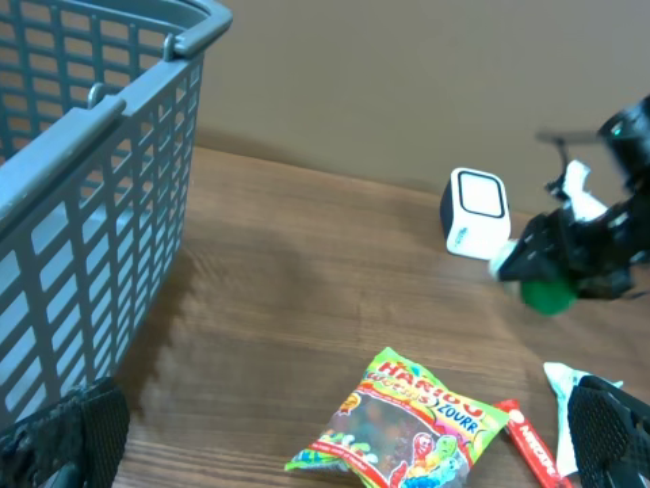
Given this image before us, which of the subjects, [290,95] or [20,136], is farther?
[290,95]

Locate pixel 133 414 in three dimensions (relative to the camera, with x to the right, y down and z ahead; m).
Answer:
(-0.163, 0.145, 0.383)

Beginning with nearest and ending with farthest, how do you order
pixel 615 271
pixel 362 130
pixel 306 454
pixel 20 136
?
1. pixel 306 454
2. pixel 615 271
3. pixel 20 136
4. pixel 362 130

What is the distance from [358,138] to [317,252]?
0.243 m

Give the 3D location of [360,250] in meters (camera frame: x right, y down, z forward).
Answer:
(0.051, 0.009, 0.614)

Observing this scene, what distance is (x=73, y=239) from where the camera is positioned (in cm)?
22.6

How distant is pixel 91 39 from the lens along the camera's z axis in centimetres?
43.7

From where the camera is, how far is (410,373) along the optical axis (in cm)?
43.1

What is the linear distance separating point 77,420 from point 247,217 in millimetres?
553

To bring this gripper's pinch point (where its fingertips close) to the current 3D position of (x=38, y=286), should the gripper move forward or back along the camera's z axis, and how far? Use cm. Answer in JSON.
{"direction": "forward", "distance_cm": 10.9}

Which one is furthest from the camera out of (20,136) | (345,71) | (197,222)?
(345,71)

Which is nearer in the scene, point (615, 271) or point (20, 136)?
point (615, 271)

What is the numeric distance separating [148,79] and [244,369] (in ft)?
0.928

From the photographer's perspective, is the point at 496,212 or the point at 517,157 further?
the point at 517,157

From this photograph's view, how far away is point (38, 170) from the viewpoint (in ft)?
0.514

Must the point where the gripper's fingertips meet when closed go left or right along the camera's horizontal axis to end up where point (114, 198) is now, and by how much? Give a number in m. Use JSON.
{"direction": "left", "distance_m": 0.125}

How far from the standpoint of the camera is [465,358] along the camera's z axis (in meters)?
0.494

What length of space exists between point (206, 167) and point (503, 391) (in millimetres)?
533

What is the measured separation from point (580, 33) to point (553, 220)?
34.9cm

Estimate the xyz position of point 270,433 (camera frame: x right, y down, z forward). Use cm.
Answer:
(-4.8, 16.6, 38.9)

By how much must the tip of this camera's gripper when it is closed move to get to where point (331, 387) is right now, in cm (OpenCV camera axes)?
(0.1, 10.8, 34.1)

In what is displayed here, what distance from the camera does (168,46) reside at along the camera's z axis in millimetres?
285

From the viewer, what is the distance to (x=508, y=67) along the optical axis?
2.104 feet

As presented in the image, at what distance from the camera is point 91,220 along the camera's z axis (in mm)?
251

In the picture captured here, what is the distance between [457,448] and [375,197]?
1.483 ft

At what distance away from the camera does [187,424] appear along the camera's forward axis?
15.08 inches

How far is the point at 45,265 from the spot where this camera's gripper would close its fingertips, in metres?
0.172
